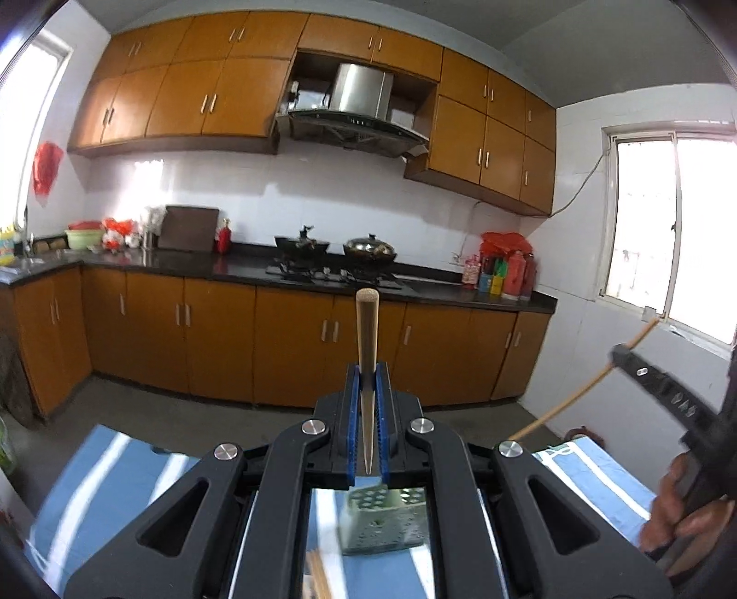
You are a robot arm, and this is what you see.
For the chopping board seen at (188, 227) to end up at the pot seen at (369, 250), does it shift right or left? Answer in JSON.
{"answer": "right"}
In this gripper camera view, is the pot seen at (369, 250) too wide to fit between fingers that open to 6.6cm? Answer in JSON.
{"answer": true}
